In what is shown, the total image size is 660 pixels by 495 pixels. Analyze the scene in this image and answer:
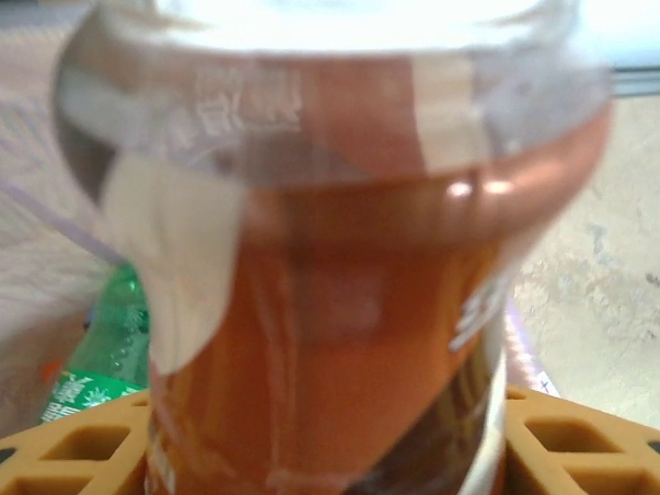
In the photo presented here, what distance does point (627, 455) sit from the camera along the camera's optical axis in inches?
2.42

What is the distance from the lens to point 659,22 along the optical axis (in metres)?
0.637

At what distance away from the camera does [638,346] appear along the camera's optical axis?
0.493 meters

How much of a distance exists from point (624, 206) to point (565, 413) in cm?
60.5

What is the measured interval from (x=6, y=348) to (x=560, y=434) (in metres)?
0.319

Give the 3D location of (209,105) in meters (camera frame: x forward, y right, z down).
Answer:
(0.147, -0.042, -0.050)

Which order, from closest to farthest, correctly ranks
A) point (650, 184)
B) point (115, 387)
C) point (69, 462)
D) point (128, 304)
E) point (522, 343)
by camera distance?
point (69, 462)
point (115, 387)
point (128, 304)
point (522, 343)
point (650, 184)

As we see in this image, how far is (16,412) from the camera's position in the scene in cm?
28.6

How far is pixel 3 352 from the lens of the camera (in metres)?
0.269

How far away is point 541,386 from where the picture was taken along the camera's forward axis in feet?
1.430

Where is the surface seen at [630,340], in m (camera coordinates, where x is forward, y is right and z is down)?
(0.494, 0.345, 0.106)

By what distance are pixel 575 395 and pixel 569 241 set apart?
0.180 metres

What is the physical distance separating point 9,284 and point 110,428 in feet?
0.726

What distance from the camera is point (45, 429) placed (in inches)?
2.71

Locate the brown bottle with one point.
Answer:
(347,309)

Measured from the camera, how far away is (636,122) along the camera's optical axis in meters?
0.625

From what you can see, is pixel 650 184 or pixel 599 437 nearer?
pixel 599 437

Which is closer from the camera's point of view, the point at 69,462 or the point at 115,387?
the point at 69,462
